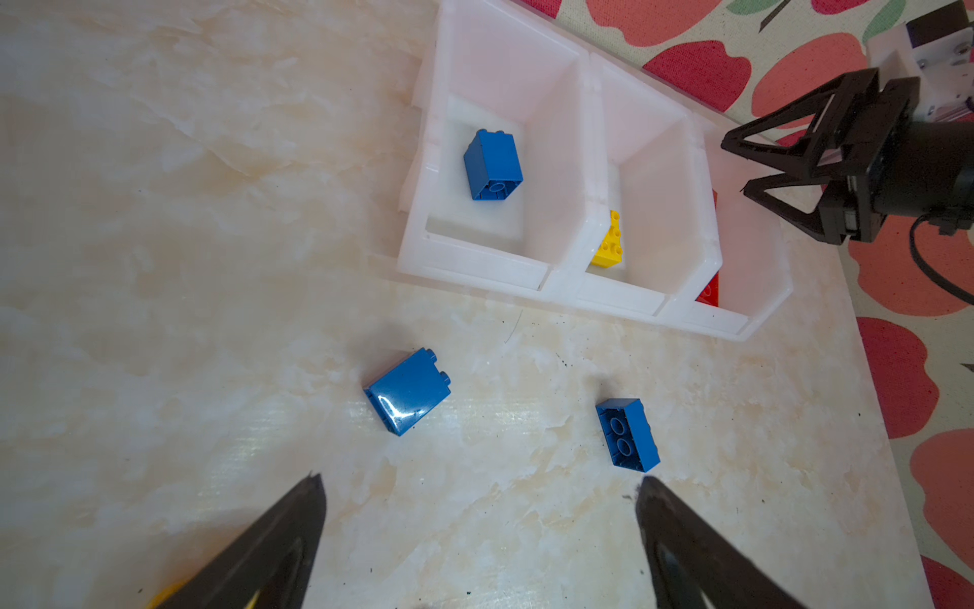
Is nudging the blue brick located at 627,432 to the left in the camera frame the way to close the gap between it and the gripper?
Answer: Yes
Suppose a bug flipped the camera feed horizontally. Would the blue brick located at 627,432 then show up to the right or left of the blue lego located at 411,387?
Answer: Left
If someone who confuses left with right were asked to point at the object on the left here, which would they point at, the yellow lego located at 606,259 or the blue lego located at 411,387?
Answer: The yellow lego
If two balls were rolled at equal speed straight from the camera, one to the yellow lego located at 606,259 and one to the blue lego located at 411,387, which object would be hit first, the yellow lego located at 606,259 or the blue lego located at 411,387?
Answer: The blue lego
